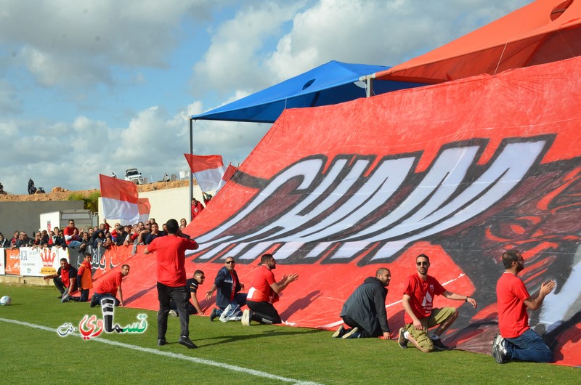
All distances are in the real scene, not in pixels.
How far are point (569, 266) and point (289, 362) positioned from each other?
456 cm

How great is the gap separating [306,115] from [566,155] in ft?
34.5

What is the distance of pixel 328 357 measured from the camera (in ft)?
29.8

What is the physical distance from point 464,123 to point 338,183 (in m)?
3.89

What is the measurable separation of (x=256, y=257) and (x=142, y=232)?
6.09 m

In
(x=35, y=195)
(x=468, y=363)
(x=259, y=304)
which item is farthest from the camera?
(x=35, y=195)

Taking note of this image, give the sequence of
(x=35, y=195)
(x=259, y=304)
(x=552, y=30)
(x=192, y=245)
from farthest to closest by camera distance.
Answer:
1. (x=35, y=195)
2. (x=552, y=30)
3. (x=259, y=304)
4. (x=192, y=245)

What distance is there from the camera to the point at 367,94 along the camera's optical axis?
19.9m

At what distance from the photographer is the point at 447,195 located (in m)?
15.0

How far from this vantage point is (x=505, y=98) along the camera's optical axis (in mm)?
15828

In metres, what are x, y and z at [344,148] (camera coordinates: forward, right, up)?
(19.67, 1.58, 1.29)

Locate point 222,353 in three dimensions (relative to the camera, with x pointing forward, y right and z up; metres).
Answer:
(9.48, -0.96, -2.27)

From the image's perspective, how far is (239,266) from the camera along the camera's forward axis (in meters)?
16.3

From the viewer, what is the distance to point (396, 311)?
37.8 ft

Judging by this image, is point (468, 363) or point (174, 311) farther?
point (174, 311)

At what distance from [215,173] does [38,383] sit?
1954cm

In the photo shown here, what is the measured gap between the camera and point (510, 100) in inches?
617

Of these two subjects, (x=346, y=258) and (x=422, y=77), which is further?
(x=422, y=77)

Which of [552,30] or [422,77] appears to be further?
[422,77]

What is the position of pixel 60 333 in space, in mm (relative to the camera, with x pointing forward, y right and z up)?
(11797, -4035, -2467)

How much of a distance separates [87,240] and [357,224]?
13615 mm

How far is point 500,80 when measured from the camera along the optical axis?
16328 millimetres

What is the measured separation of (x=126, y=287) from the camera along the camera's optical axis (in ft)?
59.9
